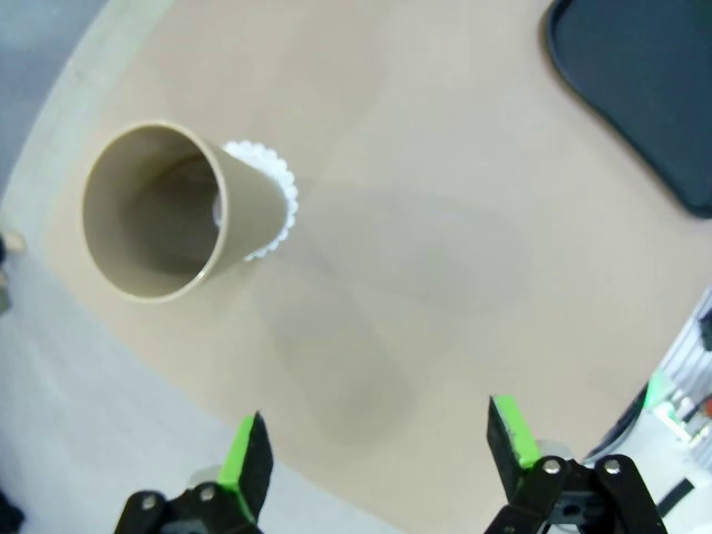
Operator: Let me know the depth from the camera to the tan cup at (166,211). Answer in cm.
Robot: Around 25.0 cm
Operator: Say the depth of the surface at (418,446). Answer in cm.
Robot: Around 34.4 cm
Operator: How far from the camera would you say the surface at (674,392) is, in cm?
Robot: Around 45.7 cm
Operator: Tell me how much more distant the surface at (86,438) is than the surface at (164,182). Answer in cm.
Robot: Around 111.2 cm
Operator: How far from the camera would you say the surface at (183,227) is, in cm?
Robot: Around 27.3 cm
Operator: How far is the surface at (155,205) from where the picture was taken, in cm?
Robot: Around 23.3 cm
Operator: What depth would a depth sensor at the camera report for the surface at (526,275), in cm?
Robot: Around 31.7 cm
